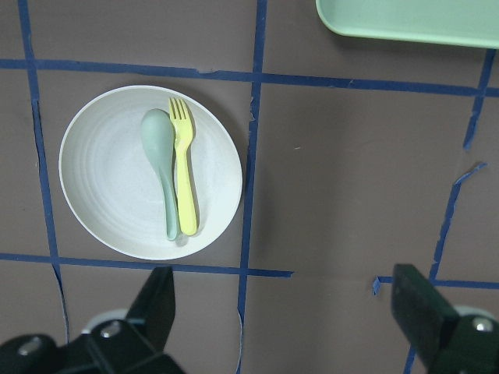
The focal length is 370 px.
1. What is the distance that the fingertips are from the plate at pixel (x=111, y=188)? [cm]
Around 32.0 cm, I'd say.
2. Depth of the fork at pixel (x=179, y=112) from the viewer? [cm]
Looks like 38.5 cm.
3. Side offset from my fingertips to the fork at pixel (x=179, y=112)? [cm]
9.7 cm left or so.
